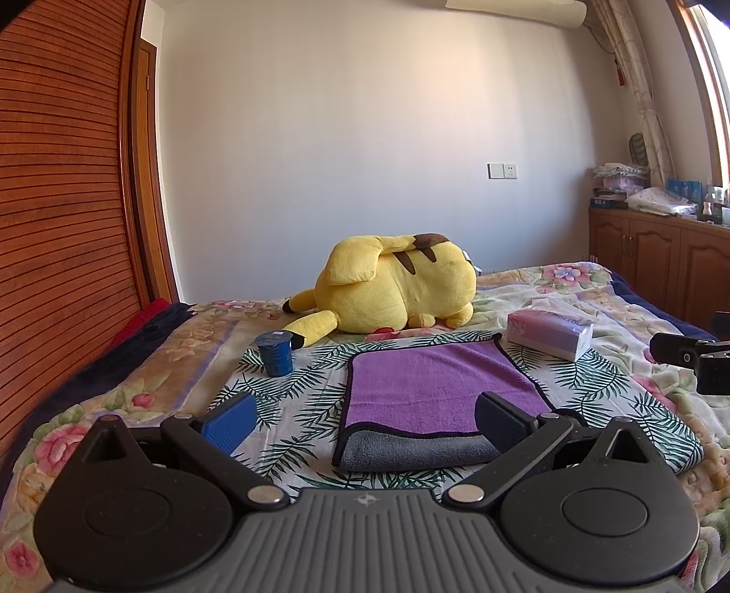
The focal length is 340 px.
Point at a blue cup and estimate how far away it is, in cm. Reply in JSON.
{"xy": [275, 354], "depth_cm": 56.2}
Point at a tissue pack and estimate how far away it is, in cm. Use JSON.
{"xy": [550, 333], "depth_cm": 54.0}
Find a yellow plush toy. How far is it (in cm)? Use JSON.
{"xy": [393, 288], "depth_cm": 76.7}
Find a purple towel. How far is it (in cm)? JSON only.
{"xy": [434, 388], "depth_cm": 49.2}
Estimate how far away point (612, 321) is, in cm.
68.0
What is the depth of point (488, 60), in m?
1.413
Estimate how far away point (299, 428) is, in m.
0.431
